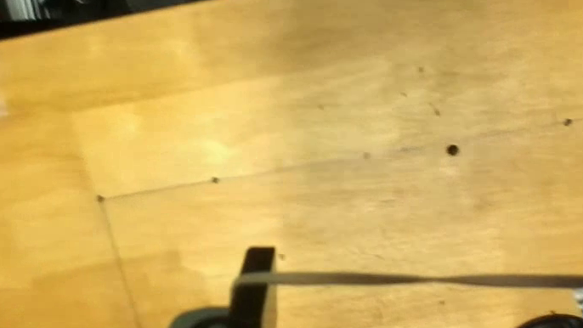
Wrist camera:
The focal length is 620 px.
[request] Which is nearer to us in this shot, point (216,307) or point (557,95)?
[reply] Point (557,95).
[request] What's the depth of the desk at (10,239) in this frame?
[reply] Around 59.4 cm.
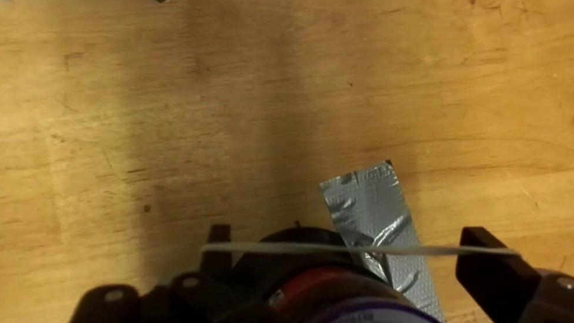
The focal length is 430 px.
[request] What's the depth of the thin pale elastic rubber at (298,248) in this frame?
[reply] Around 24.9 cm.
